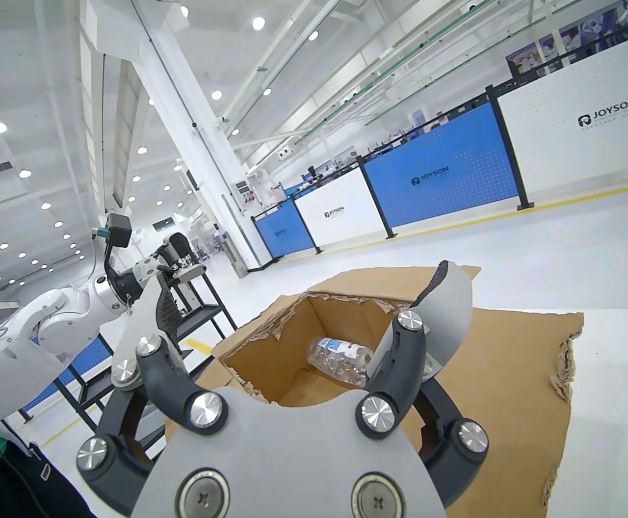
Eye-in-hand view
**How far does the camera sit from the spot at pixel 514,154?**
Looks like 205.1 centimetres.

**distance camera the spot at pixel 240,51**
It's about 403.3 centimetres away.

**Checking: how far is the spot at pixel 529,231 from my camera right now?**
Roughly 176.7 centimetres from the viewpoint.

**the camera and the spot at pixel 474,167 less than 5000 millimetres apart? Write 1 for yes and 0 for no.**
1

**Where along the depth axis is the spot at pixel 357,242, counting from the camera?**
Approximately 386.6 centimetres.

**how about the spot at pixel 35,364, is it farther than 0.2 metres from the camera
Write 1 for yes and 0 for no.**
1

